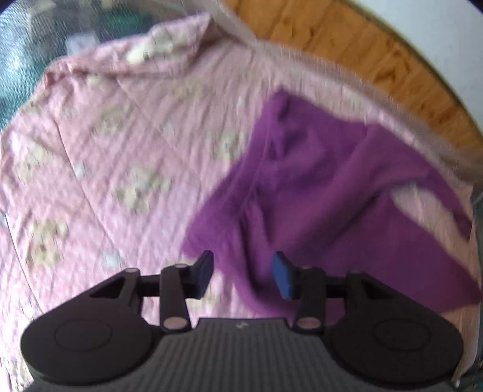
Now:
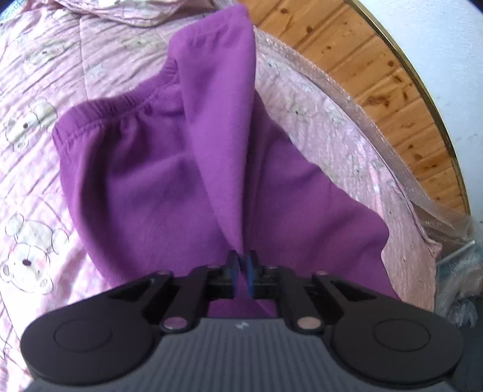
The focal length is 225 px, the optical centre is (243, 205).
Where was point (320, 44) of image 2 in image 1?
[324, 40]
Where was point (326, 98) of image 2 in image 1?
[343, 85]
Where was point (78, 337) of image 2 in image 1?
on the gripper
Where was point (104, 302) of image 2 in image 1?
on the gripper
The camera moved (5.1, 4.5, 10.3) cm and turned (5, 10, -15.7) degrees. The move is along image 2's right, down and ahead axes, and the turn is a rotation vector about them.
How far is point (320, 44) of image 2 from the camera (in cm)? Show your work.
In image 1: (324, 40)
Lens distortion: too large to triangulate
Estimated depth ≈ 35.5 cm
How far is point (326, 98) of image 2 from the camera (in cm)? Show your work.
In image 1: (343, 85)
Lens distortion: too large to triangulate
Estimated depth ≈ 44.5 cm
